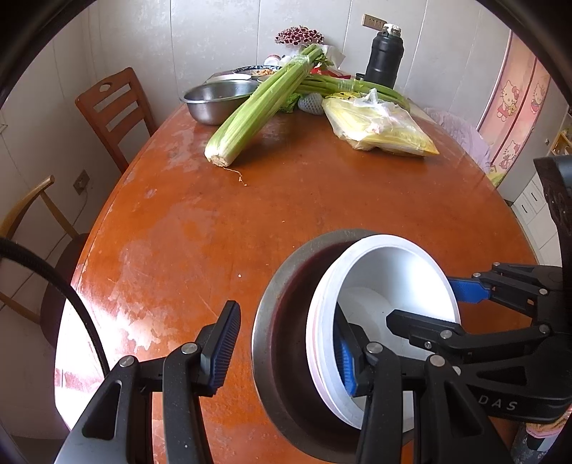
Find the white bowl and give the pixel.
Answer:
[390,278]

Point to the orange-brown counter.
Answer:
[322, 200]

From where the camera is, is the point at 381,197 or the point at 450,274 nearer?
the point at 450,274

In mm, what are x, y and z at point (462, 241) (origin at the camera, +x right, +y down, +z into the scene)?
(257, -11, 238)

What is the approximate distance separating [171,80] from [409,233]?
3.775ft

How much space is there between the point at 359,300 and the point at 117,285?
0.22 meters

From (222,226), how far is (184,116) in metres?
0.35

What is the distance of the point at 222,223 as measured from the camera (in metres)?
0.23

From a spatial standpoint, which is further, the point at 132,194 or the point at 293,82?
the point at 293,82

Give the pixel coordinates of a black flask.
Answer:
(384, 61)

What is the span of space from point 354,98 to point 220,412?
1.620ft

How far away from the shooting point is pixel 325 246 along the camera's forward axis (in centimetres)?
12.4

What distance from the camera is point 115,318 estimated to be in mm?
157

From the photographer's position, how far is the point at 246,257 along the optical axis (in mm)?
204

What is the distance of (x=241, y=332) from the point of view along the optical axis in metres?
0.17

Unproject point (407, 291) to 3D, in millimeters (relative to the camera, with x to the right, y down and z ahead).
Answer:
(83, 29, 129)

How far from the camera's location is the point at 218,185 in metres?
0.26

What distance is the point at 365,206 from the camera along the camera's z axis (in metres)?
0.26

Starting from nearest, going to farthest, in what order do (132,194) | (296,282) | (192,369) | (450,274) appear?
(192,369), (296,282), (450,274), (132,194)

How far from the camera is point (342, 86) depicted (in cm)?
37.2
